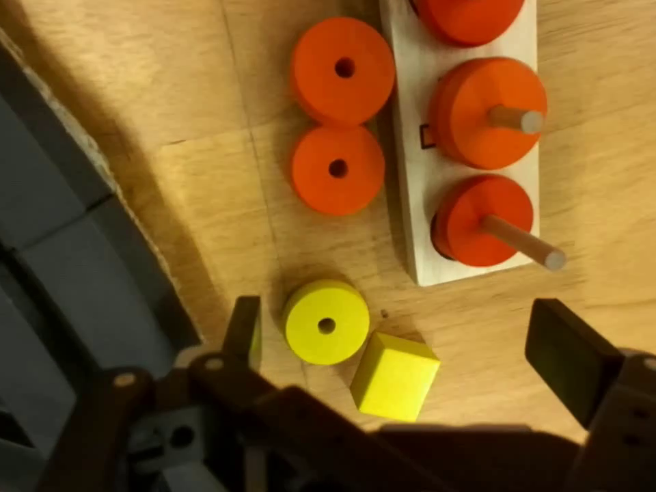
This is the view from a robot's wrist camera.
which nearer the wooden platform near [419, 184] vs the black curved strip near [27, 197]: black curved strip
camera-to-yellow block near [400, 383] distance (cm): 21.7
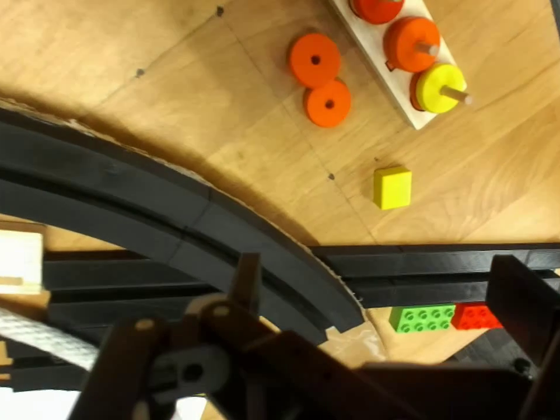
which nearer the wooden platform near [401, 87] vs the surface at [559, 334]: surface at [559, 334]
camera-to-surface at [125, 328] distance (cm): 10.7
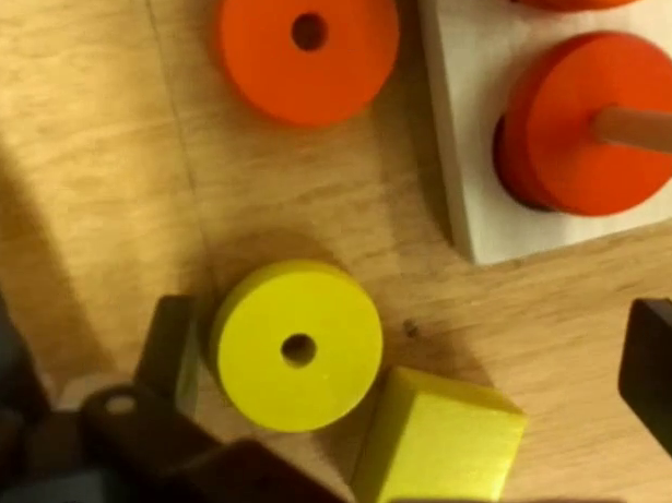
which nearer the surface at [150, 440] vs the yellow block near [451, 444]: surface at [150, 440]
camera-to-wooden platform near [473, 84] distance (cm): 16.4
